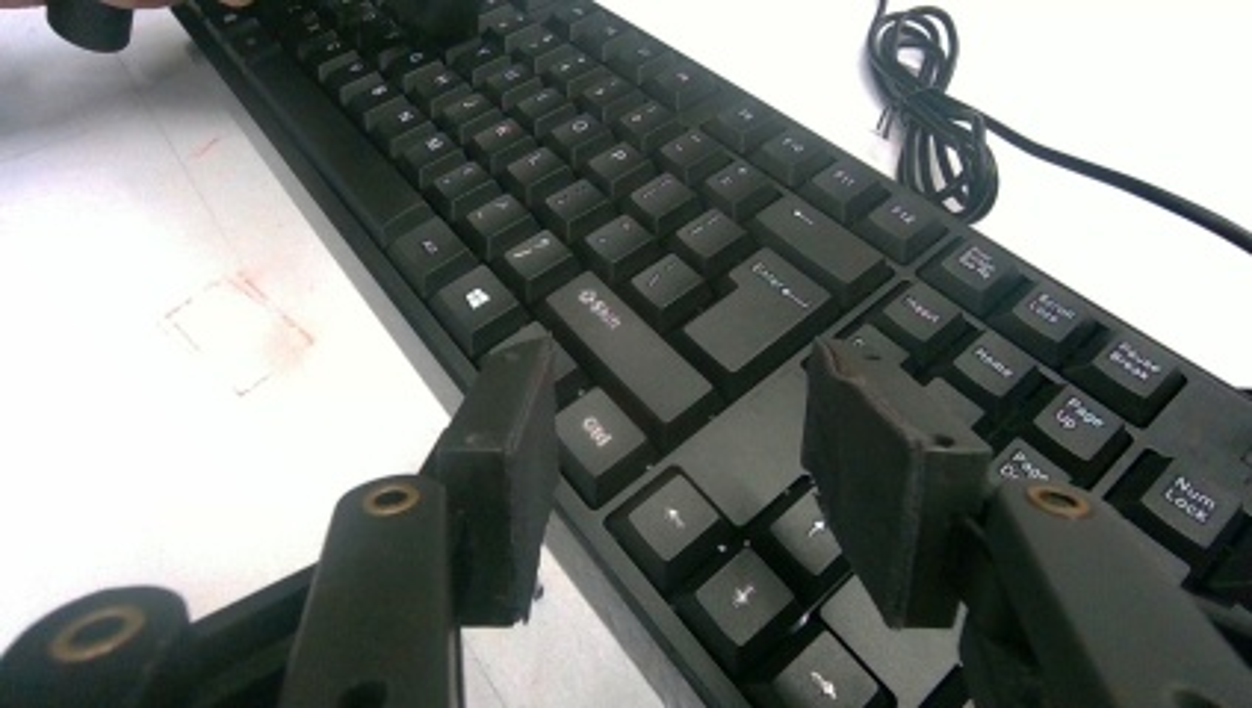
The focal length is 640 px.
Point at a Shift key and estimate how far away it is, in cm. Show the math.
Position in the image: (662, 390)
Endpoints: (602, 382), (653, 333)
Size in pixels = √((653 − 602)² + (382 − 333)²) = 71 px
Actual size ≈ 1.6 cm
Depth = focal length × actual size / size in pixels = 640 × 1.6 / 71 = 14.4 cm
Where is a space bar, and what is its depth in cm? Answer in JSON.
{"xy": [370, 187], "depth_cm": 18.5}
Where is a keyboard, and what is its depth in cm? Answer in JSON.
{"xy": [562, 187], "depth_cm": 18.3}
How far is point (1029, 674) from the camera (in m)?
0.060
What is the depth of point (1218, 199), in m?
0.199
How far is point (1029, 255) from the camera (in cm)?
18.8
